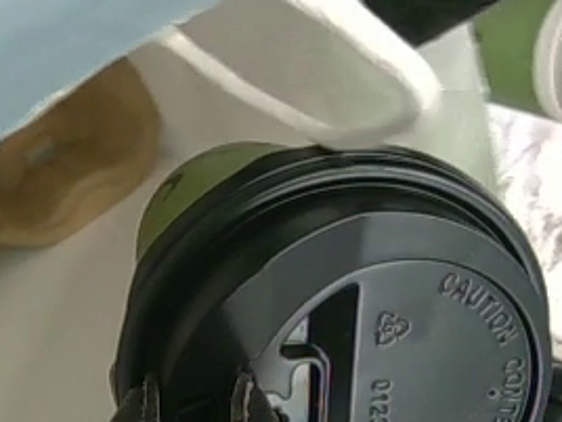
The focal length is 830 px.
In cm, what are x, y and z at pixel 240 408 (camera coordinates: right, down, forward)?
(-0.6, 3.1, 12.8)

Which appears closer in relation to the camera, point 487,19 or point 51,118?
point 51,118

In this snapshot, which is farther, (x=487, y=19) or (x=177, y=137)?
(x=487, y=19)

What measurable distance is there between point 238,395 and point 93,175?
0.27 m

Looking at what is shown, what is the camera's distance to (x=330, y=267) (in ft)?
0.47

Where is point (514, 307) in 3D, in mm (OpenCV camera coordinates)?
(43, 18, 155)

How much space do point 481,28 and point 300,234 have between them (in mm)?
412

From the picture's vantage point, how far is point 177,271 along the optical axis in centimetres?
14.3

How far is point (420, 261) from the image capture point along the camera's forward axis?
0.478 ft

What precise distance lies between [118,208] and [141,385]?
0.838ft

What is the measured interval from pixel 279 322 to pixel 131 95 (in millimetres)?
276

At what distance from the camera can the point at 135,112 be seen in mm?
398

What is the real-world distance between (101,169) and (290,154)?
0.26 meters

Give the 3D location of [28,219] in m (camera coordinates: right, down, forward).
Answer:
(-0.117, 0.004, 0.375)

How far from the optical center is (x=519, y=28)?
0.49 m

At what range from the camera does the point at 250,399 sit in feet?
0.43

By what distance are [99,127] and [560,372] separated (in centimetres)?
23.7

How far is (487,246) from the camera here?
14.8 centimetres

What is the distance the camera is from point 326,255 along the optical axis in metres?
0.14

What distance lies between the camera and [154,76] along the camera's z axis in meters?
0.39
